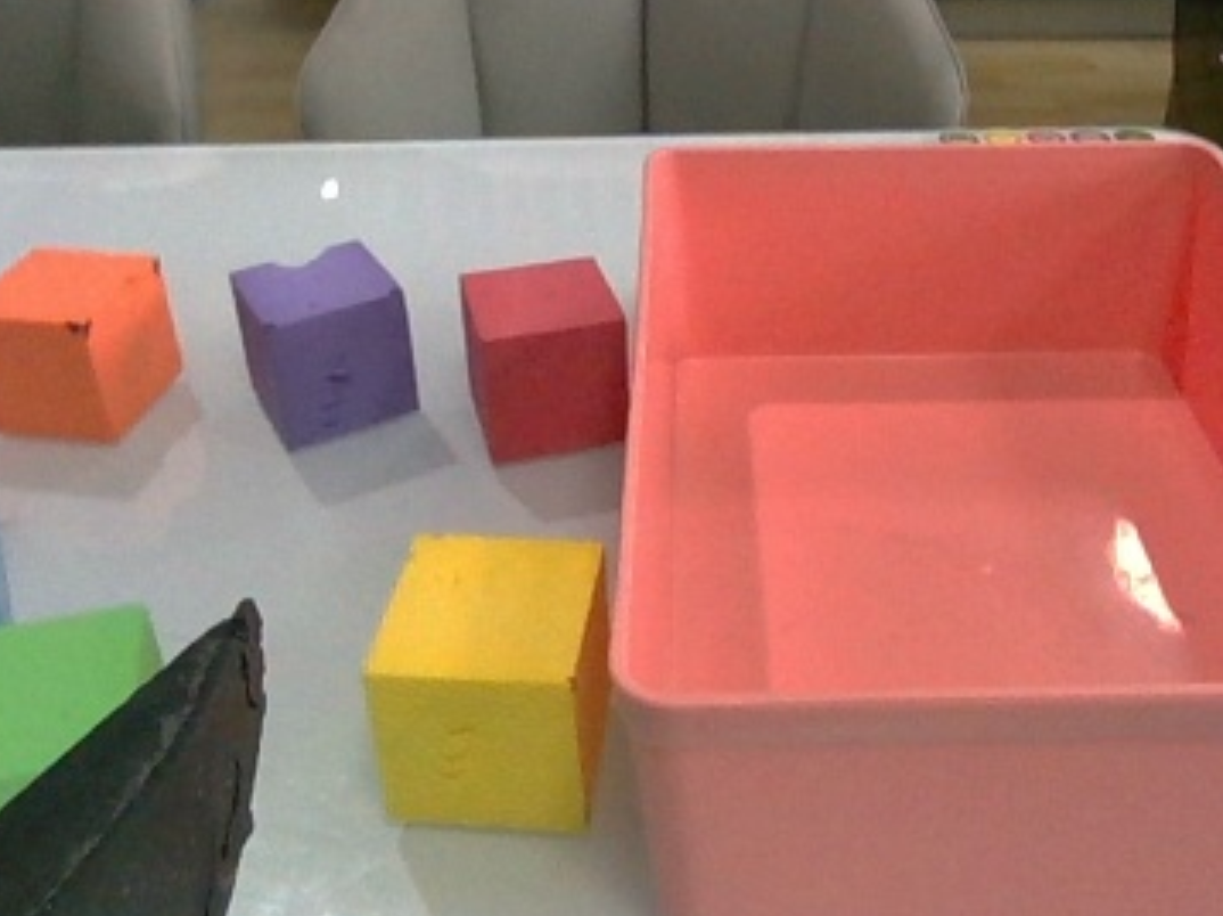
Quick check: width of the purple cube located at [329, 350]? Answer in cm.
Approx. 7.1 cm.

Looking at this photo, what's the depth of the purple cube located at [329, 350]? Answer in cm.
Approx. 56.3 cm.

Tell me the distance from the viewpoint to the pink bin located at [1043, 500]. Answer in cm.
Approx. 53.5 cm.

